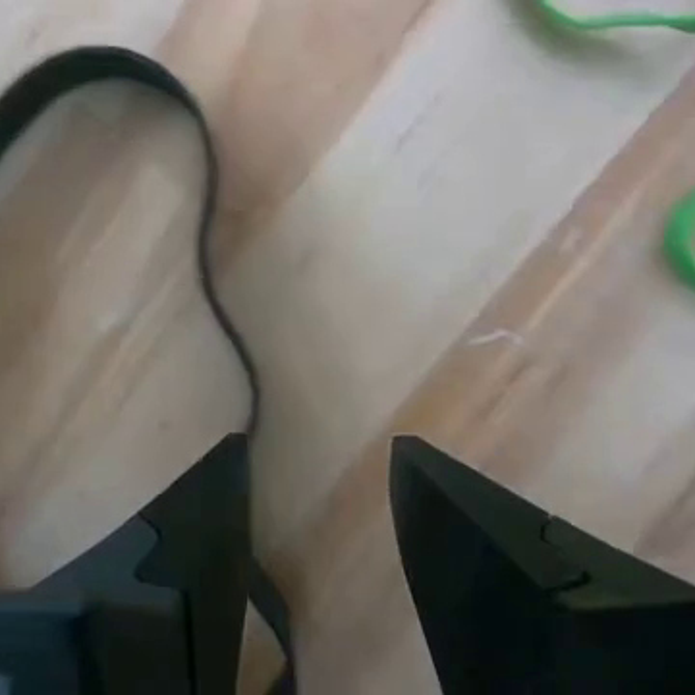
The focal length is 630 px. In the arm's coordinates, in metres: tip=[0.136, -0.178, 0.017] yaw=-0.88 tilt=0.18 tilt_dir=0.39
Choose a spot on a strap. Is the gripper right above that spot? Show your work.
Strap: pixel (83, 66)
Where the gripper would land: (314, 434)
Gap right in the picture ≈ -0.044 m
Gap up in the picture ≈ 0.070 m
Picture right, in the arm's axes = (cos(yaw), sin(yaw)) = (cos(-0.88), sin(-0.88)) = (0.637, -0.771)
Picture up, in the arm's axes = (-sin(yaw), cos(yaw)) = (0.771, 0.637)
Move = gap right × picture right + gap up × picture up = -0.044 × (0.637, -0.771) + 0.070 × (0.771, 0.637) = (0.026, 0.079) m
New position = tip + move = (0.136, -0.178) + (0.026, 0.079) = (0.162, -0.099) m
Length of the move = √(0.026² + 0.079²) = 0.083 m
Lined up (within 0.02 m)? 0.083 ≥ 0.02, so no
